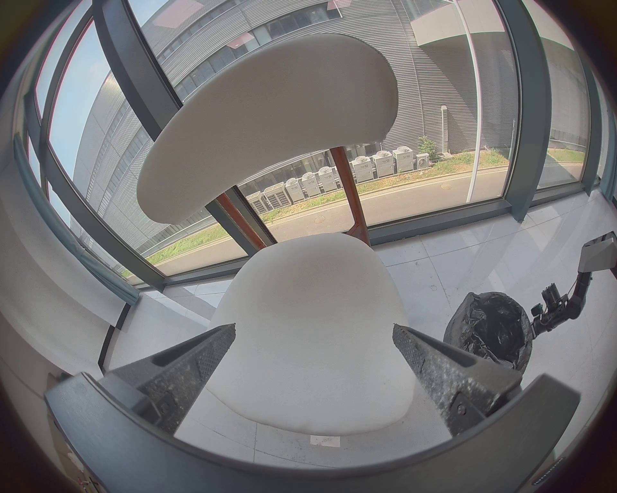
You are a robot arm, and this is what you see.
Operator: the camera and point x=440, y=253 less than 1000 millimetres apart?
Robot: yes
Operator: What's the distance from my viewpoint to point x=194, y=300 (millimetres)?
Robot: I'd estimate 1102 millimetres.
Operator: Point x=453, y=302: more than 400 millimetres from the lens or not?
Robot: yes
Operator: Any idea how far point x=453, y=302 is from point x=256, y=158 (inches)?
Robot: My estimate is 31.3 inches.
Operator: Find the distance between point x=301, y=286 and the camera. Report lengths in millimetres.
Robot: I'd say 309 millimetres.
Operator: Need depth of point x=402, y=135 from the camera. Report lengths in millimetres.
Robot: Roughly 525 millimetres.
